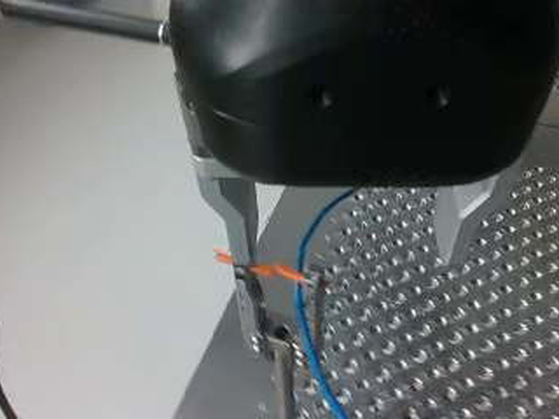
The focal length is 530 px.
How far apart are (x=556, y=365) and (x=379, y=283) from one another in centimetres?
12.2

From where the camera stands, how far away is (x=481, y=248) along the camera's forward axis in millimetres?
390

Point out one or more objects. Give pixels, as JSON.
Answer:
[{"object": "clip post", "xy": [262, 271]}, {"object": "blue cable", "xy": [310, 341]}]

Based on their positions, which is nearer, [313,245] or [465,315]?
[465,315]

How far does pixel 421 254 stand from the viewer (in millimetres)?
389

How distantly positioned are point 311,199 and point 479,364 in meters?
0.182

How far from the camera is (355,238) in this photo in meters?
0.403

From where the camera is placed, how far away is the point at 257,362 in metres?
0.333

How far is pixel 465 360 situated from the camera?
12.84 inches

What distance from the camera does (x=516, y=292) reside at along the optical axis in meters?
0.361

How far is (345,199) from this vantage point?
1.420ft

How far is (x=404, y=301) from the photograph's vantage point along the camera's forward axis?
361mm

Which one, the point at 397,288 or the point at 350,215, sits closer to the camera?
the point at 397,288

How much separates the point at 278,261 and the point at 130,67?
37.8cm

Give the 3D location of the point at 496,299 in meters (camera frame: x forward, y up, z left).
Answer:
(0.358, -0.062, -0.150)

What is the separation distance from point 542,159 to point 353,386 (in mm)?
280

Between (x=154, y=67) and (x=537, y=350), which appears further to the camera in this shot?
(x=154, y=67)

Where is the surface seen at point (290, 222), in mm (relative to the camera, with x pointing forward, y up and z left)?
(418, -10, -9)
